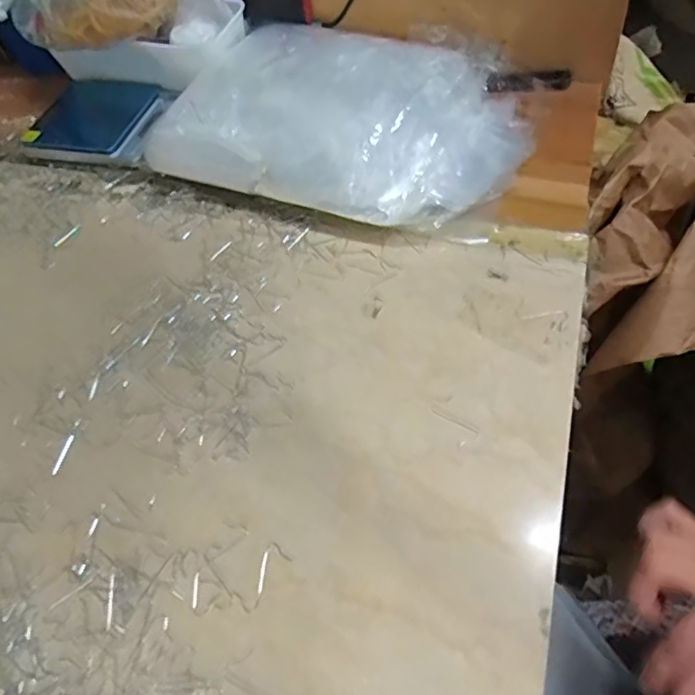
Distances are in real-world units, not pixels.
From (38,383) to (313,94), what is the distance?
301 millimetres

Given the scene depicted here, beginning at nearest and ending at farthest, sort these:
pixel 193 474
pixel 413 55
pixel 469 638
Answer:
pixel 469 638 < pixel 193 474 < pixel 413 55

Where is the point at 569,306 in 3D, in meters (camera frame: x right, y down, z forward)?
(0.155, -0.029, 0.391)

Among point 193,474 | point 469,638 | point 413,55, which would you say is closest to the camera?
point 469,638

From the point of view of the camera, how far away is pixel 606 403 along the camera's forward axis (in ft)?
2.43

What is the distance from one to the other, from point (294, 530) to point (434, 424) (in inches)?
4.04

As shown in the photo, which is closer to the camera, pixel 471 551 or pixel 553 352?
pixel 471 551

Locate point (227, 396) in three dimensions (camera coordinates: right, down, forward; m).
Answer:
(-0.078, 0.031, 0.387)

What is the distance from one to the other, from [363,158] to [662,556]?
32.6 cm

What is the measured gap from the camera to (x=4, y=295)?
0.46 m

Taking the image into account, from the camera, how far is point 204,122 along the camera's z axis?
481mm

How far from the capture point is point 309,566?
1.061ft

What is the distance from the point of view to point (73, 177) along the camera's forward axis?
528 millimetres

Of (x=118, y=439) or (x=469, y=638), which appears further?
(x=118, y=439)

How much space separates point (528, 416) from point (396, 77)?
30.0 cm

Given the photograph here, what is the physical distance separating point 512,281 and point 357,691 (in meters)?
0.27

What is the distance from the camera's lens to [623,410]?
734mm

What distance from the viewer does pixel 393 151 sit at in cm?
43.1

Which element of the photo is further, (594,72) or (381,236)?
(594,72)

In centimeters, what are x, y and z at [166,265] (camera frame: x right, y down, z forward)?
(-14.0, -6.4, 45.7)

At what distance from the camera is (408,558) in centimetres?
31.6

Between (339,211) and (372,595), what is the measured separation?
27.0 centimetres

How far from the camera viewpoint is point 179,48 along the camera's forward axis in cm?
52.1
